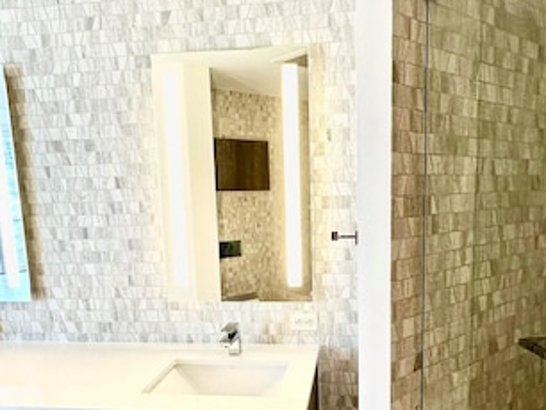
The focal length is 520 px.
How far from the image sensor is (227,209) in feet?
6.98

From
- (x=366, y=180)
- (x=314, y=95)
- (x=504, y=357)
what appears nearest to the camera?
(x=366, y=180)

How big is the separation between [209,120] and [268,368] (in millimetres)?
1012

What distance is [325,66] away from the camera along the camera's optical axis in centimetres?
207

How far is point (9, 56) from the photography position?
89.8 inches

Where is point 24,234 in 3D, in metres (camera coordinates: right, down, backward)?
(-1.07, 0.14, -2.29)

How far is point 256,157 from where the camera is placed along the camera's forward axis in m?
2.10

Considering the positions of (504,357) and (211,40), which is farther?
(211,40)

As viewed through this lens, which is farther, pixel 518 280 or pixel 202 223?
pixel 202 223

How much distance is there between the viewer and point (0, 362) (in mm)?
2140

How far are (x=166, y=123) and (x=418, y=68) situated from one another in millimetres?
1138

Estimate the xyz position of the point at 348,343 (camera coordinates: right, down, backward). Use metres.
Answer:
(0.32, 0.58, -2.09)

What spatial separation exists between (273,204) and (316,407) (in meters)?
0.83

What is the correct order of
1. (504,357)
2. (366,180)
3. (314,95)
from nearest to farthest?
(366,180)
(504,357)
(314,95)

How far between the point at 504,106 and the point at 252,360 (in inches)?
50.5

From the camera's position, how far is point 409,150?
4.51ft

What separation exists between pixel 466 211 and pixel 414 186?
9.6 inches

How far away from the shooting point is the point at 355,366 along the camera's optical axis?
2075 millimetres

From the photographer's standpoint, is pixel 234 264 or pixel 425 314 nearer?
pixel 425 314

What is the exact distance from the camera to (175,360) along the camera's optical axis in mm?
2038

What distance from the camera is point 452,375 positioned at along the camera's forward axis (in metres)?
1.51

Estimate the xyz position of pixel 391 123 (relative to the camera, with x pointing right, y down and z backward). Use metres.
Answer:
(0.31, -0.20, -1.34)

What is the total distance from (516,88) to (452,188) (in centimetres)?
43
